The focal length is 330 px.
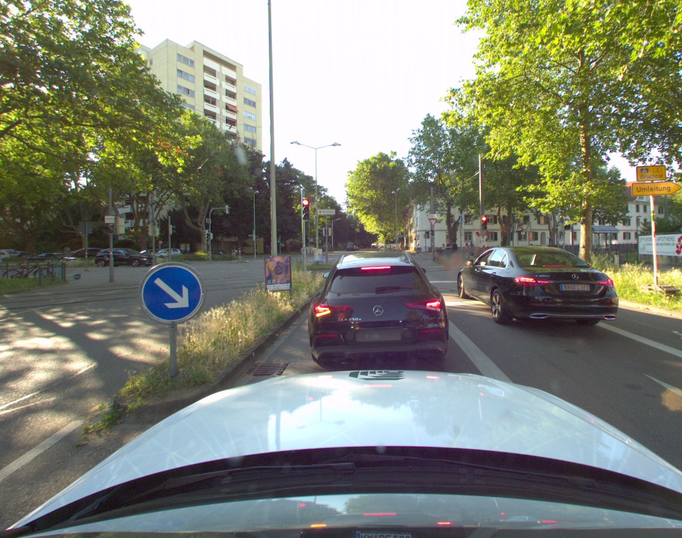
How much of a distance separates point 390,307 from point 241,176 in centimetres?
4303

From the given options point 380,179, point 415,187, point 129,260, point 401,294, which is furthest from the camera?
point 380,179

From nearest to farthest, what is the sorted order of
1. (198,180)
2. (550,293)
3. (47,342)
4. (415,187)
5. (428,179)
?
(550,293), (47,342), (198,180), (428,179), (415,187)

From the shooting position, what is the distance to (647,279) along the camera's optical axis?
9413 millimetres

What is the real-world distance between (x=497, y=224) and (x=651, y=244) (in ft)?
122

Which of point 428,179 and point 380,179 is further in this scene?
point 380,179

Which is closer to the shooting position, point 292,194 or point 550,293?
point 550,293

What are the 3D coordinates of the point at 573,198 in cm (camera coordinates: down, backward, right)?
(-303, -1353, 1027)

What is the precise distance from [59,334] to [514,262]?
8.67 m

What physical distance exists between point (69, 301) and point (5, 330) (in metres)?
4.16

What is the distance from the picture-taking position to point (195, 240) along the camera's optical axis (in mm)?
55485

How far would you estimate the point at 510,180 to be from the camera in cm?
3252

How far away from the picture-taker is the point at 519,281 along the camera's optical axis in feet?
17.4

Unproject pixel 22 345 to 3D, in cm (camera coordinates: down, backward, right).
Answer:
(127, -641, -543)

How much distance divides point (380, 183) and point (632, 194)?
58.5 meters

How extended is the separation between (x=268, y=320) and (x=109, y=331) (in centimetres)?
331

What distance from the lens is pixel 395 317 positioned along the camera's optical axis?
3.63 metres

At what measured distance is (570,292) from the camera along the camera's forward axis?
5025mm

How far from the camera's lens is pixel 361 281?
4.03 metres

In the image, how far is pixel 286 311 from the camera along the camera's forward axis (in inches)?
289

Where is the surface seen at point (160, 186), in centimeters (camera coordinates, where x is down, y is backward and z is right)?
(-887, -3736, -1923)

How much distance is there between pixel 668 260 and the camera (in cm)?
1813
